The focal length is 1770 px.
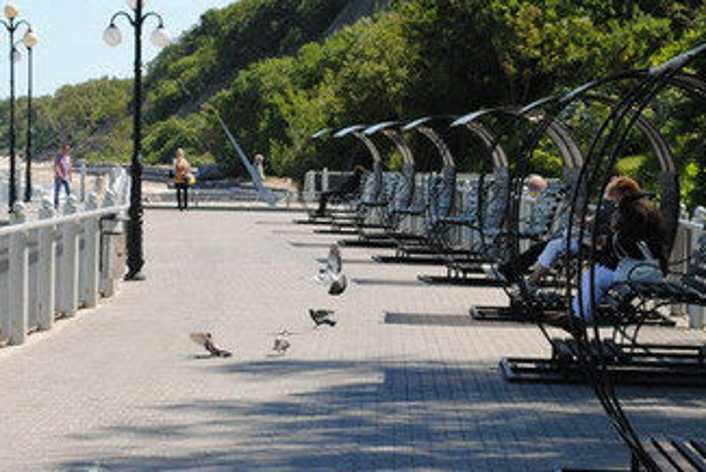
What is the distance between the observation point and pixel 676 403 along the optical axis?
12.3m

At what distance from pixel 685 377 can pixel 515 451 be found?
367 centimetres

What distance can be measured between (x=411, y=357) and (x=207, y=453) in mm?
5274

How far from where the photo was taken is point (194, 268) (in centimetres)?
2771

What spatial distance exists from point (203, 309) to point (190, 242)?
1677 centimetres

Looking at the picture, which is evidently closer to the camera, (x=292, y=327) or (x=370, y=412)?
(x=370, y=412)

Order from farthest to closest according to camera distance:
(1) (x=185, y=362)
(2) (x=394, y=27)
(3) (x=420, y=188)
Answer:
(2) (x=394, y=27)
(3) (x=420, y=188)
(1) (x=185, y=362)

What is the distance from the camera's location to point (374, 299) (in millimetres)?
21758

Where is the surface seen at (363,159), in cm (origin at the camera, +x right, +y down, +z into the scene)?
(44, -312, 7241)

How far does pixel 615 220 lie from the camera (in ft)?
50.2

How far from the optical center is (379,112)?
73.4 metres

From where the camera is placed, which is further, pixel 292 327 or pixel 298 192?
pixel 298 192

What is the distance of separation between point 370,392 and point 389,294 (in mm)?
9976

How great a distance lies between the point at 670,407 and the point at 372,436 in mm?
2532

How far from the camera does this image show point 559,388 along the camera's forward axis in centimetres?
1302

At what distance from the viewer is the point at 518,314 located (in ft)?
60.1

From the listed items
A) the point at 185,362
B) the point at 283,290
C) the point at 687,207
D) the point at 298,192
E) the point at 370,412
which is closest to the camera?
the point at 370,412

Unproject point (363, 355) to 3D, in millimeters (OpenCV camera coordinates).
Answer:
(92, 1021, 15124)

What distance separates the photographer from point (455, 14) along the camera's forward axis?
229 feet

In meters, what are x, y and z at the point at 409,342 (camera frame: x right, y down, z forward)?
(0.52, 0.98, 16.30)

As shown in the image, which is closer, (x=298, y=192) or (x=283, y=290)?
(x=283, y=290)

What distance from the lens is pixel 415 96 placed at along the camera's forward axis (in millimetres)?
70719

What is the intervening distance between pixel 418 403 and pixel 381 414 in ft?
2.05
